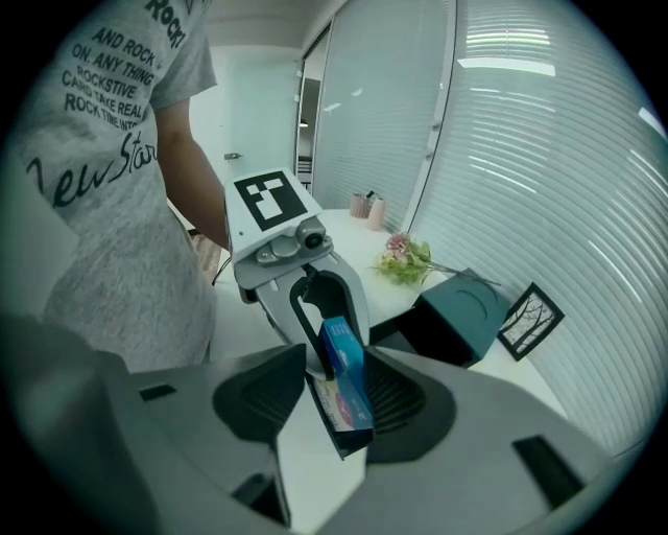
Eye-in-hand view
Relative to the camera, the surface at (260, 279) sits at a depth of 13.1 cm.
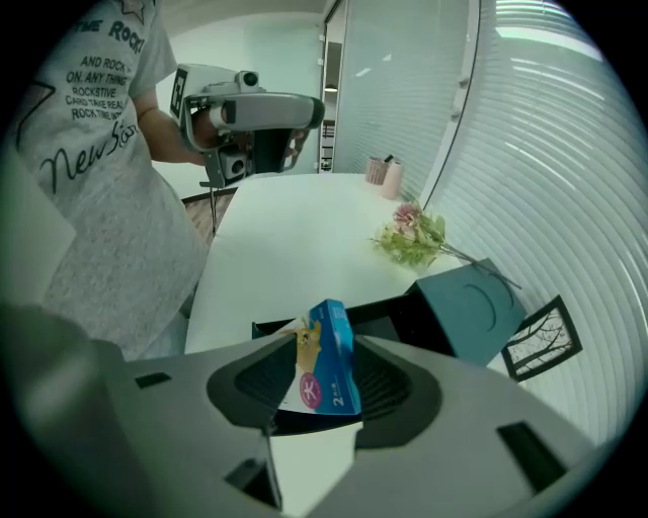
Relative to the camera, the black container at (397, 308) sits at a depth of 22.8 cm.
